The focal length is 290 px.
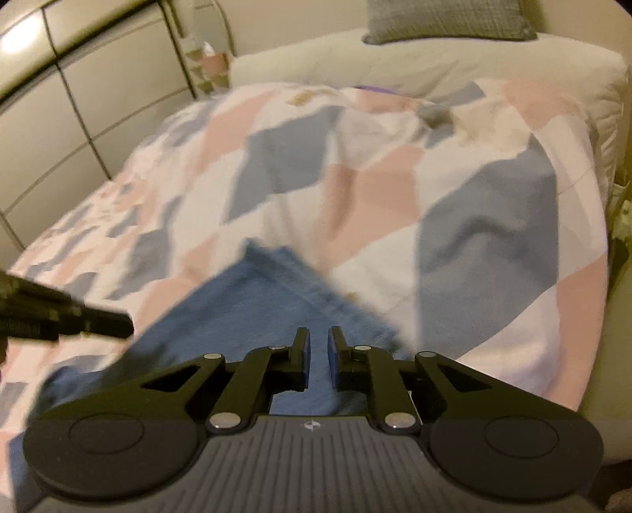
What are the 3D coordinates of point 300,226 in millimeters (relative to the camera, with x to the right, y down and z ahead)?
(-12, -45, 305)

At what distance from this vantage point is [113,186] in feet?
2.834

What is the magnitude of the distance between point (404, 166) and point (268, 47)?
1.180m

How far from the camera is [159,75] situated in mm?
1474

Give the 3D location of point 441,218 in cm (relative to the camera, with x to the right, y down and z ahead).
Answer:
(10.9, -4.3, 23.0)

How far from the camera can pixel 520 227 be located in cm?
19.1

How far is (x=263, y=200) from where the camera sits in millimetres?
329

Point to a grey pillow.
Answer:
(446, 19)

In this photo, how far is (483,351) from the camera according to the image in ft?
0.587

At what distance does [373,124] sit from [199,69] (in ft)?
5.831

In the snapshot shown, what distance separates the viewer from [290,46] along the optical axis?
81.5cm

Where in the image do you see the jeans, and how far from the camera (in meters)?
[252, 308], 0.239 meters

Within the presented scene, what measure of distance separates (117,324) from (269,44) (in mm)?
1320

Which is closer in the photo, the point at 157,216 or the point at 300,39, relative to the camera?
the point at 157,216

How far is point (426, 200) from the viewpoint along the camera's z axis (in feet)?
0.810

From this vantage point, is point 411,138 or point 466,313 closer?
point 466,313

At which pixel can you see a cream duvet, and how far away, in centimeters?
(434,63), 45.9 centimeters

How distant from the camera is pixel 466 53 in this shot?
1.329 ft

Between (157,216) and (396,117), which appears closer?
(396,117)

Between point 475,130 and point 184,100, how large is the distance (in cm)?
203.7
